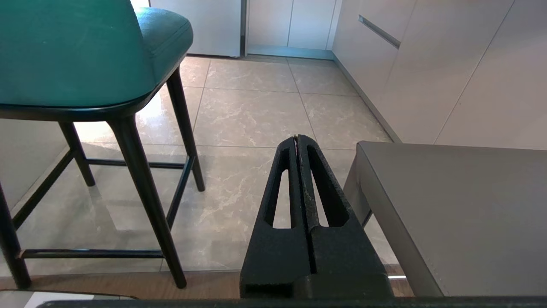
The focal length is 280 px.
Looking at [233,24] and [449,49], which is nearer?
[449,49]

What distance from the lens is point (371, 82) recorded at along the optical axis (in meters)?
1.631

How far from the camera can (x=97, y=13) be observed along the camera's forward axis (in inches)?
13.32

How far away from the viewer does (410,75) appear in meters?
1.250

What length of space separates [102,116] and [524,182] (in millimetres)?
619

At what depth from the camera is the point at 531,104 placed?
0.718m

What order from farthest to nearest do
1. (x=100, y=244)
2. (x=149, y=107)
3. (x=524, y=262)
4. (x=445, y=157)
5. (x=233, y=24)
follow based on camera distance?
(x=233, y=24) → (x=149, y=107) → (x=100, y=244) → (x=445, y=157) → (x=524, y=262)

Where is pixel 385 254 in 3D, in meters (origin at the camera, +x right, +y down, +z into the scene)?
(0.378, 0.346, 0.934)

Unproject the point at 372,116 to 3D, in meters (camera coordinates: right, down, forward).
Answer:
(0.606, -0.234, 1.704)

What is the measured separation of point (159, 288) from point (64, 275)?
0.897ft

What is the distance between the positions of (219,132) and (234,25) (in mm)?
1097

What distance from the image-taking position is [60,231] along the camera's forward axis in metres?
0.863

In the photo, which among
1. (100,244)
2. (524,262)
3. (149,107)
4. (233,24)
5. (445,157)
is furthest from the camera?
(233,24)

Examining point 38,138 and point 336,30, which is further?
point 336,30

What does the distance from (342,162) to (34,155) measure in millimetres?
1248

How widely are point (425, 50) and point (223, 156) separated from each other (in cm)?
98.6

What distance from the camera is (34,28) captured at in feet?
1.060

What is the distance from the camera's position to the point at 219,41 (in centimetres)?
214.1

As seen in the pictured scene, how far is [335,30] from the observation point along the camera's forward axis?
2.243 m

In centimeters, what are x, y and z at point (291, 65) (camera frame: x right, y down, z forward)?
(13.2, -72.2, 224.8)

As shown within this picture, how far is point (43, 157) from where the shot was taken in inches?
41.53

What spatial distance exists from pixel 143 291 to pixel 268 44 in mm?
2037
